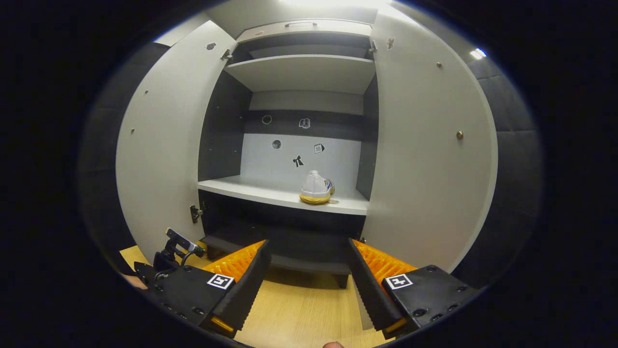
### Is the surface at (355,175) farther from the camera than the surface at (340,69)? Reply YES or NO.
YES

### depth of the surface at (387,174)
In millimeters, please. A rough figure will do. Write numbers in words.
two hundred fifty-seven millimetres

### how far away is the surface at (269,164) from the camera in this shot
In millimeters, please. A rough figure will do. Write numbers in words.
six hundred four millimetres

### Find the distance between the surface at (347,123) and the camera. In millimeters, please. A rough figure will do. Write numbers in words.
five hundred fifty-eight millimetres

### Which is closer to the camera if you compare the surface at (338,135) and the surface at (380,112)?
the surface at (380,112)

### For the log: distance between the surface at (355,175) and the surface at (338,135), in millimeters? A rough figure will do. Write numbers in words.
one hundred eighty-nine millimetres

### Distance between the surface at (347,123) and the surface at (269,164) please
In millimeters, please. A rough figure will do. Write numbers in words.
three hundred sixty-one millimetres

